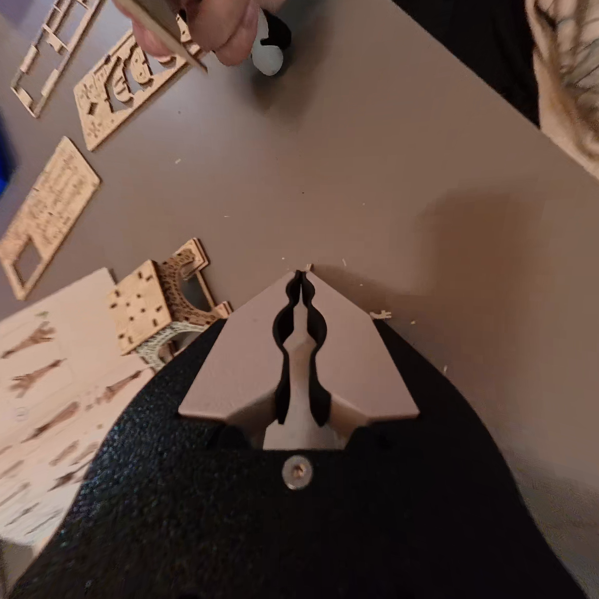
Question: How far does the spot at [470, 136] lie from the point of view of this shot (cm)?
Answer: The camera is 13.9 centimetres from the spot at [470, 136].

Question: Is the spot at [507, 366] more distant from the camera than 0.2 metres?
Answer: No

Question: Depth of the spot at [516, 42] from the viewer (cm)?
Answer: Its depth is about 17.3 centimetres.

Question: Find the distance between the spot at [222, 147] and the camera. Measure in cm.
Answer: The depth is 19.9 centimetres.

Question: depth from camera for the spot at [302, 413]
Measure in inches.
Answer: I'd say 6.2 inches.

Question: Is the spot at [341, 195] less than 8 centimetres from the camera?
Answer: No

